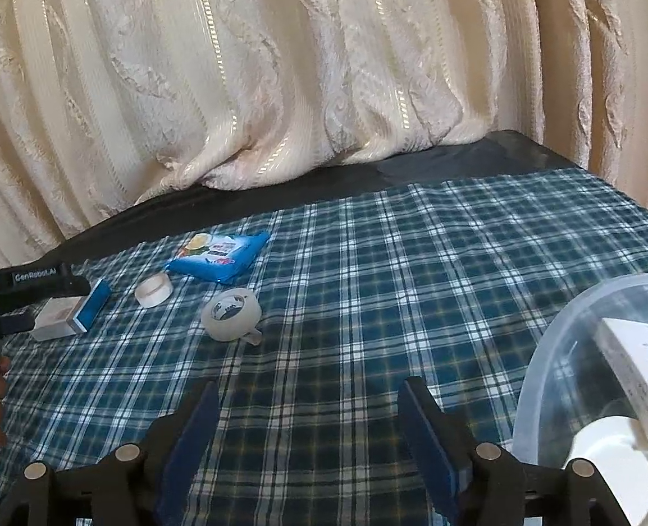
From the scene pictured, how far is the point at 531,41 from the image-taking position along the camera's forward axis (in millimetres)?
376

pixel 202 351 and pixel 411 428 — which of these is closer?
pixel 411 428

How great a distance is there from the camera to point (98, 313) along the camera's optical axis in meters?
0.30

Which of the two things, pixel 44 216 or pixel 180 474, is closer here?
pixel 180 474

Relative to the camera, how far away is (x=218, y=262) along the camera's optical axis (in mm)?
280

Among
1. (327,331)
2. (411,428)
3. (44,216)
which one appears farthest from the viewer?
(44,216)

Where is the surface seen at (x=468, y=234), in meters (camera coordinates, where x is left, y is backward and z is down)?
(-0.120, -0.271, -0.026)

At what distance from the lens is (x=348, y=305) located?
232 mm

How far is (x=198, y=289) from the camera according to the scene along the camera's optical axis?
29.1 cm

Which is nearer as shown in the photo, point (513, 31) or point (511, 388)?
point (511, 388)

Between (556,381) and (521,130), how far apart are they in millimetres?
496

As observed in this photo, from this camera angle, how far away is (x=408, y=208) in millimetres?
329

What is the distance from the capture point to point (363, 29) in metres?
0.39

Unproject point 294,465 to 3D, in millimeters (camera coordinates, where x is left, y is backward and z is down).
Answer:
(13, -145, 96)

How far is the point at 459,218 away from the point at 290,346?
0.19 m

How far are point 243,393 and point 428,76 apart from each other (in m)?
0.45

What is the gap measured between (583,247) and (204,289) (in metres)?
0.32

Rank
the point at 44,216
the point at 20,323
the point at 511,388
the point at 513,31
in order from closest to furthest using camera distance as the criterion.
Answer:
the point at 511,388 < the point at 20,323 < the point at 513,31 < the point at 44,216

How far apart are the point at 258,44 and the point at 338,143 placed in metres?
0.20

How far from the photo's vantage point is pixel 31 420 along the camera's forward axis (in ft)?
0.63

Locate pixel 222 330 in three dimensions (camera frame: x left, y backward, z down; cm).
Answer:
(6.9, -22.6, 4.6)

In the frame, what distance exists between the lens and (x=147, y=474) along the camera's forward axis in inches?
2.42

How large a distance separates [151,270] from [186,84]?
286 millimetres
